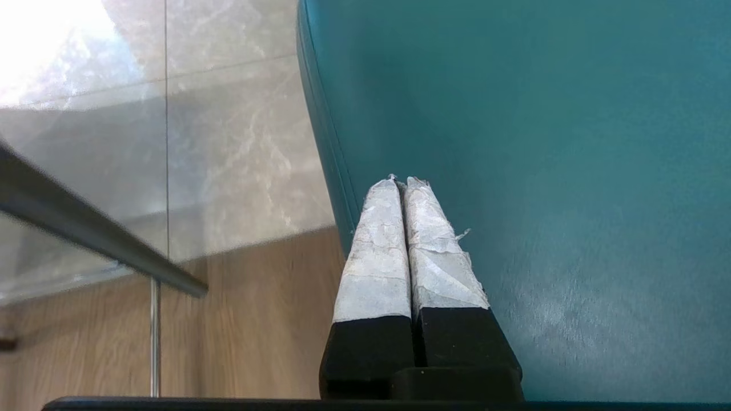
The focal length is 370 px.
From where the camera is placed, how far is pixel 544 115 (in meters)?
0.251

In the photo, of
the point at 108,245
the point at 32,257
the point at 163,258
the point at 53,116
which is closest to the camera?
the point at 108,245

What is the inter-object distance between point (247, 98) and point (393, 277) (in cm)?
111.4

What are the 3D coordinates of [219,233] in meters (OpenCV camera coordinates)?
(-0.354, 0.059, 0.893)

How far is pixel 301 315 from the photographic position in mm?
810

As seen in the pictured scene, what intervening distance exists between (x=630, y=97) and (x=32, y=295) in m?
1.112

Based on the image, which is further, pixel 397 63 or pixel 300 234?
pixel 300 234

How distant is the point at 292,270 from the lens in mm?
852

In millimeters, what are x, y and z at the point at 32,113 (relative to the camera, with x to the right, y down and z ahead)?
(-964, -275, 1058)

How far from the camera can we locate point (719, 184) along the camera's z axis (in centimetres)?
23.0

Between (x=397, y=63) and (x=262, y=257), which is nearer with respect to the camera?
(x=397, y=63)

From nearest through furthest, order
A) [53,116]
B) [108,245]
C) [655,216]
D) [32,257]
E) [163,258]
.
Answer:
1. [655,216]
2. [108,245]
3. [163,258]
4. [32,257]
5. [53,116]

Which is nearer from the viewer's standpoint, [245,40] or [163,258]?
[163,258]

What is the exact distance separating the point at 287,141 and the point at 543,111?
0.845 meters

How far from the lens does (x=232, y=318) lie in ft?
2.652

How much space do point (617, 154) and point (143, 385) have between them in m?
0.885

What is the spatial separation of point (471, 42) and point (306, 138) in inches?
30.80

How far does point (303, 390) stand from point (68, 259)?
621mm

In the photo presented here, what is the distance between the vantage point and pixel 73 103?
1.079 m

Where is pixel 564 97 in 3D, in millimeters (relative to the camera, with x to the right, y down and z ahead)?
(140, -78, 258)

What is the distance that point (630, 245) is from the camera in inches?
8.30

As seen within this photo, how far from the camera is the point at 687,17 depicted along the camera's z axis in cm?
29.0

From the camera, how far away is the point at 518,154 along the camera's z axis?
0.776ft
